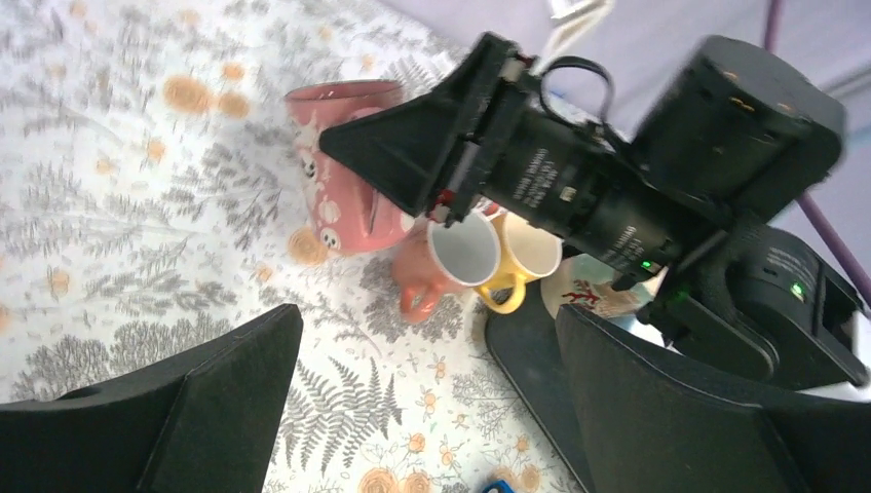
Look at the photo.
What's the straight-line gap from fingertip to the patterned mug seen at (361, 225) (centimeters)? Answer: 18.8
